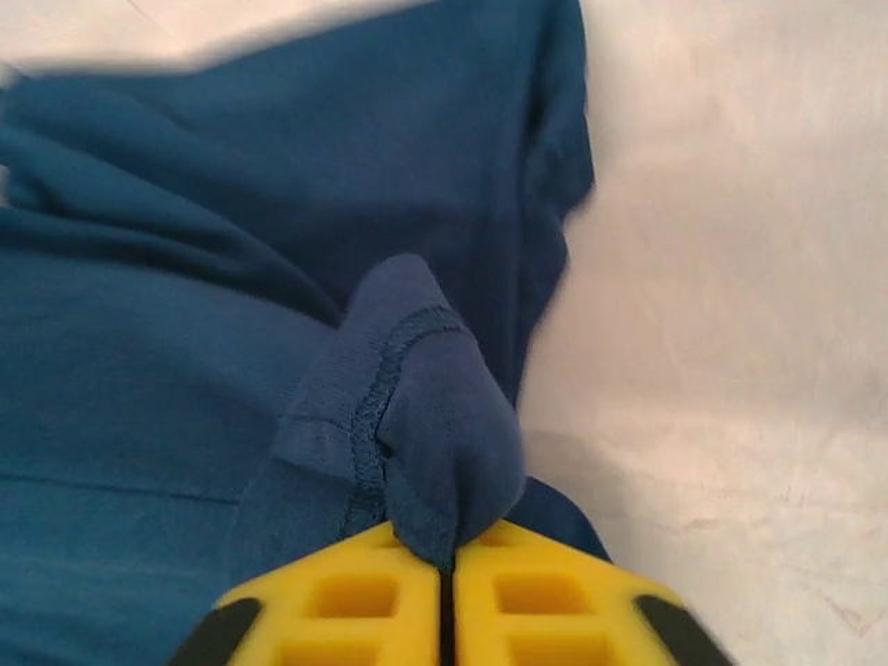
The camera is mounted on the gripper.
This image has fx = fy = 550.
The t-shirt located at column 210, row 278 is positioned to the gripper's left.
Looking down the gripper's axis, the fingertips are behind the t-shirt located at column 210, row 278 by 125mm.
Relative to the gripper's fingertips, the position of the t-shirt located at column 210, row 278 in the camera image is higher.
